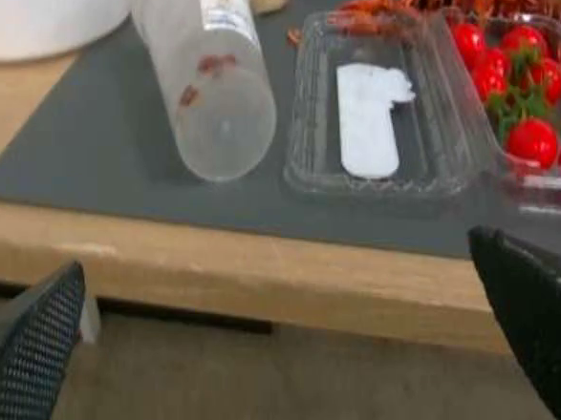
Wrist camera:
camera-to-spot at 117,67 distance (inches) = 14
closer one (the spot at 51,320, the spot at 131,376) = spot at 51,320
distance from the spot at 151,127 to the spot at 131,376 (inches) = 34
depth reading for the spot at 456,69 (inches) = 13
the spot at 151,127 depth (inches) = 12
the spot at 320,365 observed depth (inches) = 46
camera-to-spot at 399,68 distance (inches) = 15
